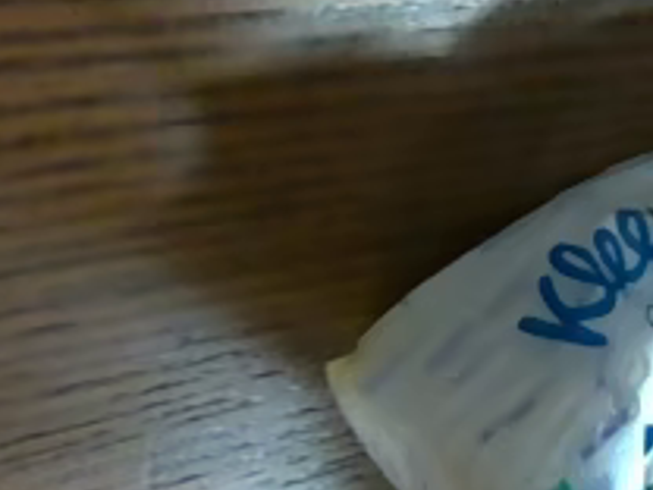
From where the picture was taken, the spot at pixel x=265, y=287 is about 82 millimeters away.
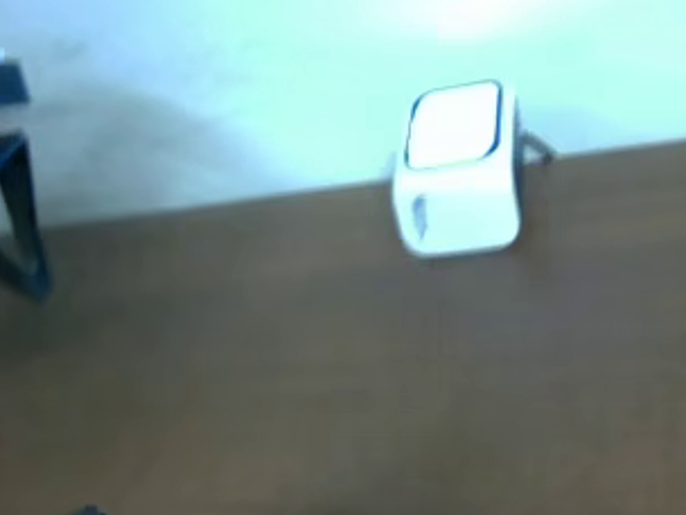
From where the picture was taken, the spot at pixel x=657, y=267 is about 447 millimeters away.
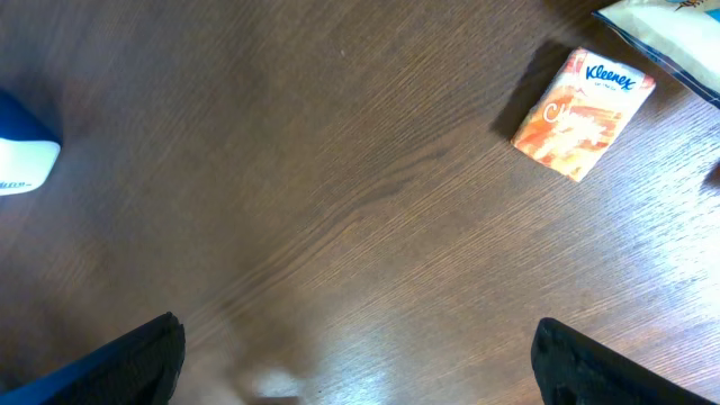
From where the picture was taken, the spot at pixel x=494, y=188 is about 297 millimeters away.
